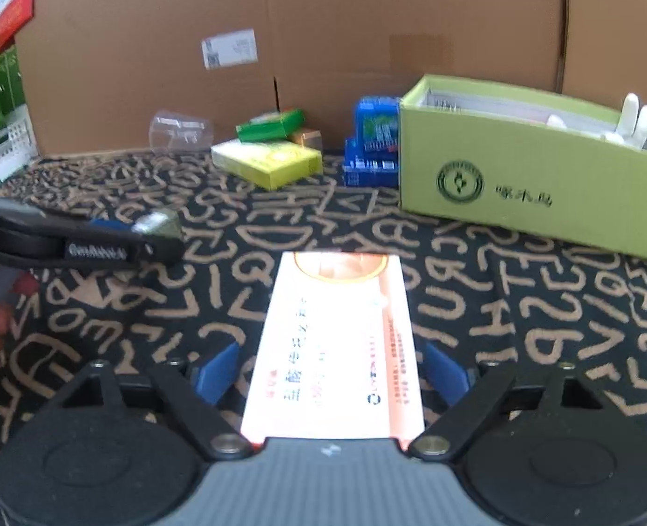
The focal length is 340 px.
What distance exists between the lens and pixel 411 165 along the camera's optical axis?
0.216m

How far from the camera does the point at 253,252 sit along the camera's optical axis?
23.1 cm

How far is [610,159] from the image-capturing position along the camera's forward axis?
0.156 meters

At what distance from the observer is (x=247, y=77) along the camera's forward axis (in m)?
0.372

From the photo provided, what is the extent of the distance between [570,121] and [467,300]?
256 millimetres

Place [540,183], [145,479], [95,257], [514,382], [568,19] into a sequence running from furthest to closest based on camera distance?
[568,19]
[540,183]
[95,257]
[514,382]
[145,479]

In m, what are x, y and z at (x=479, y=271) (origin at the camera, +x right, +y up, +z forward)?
(0.099, -0.005, 0.203)

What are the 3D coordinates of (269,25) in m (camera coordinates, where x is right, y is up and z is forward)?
(-0.063, 0.272, 0.324)

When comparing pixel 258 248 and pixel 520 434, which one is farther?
pixel 258 248

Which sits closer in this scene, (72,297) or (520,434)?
(520,434)

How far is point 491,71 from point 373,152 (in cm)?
16.7

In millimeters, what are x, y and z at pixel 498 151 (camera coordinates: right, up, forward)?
(108, 69, 185)

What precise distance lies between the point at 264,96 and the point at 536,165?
0.321 metres

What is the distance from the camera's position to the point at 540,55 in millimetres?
259

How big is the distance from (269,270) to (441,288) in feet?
0.347

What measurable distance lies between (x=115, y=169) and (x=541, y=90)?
0.538 meters

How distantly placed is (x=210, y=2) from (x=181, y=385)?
435 millimetres

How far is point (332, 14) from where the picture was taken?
300 mm

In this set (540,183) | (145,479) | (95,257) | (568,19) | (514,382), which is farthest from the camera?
(568,19)

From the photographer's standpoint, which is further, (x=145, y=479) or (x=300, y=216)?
(x=300, y=216)

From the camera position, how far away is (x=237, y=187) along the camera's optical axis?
31.9cm

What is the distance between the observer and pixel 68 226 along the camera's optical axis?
0.429 feet

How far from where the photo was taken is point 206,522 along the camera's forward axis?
0.038 m
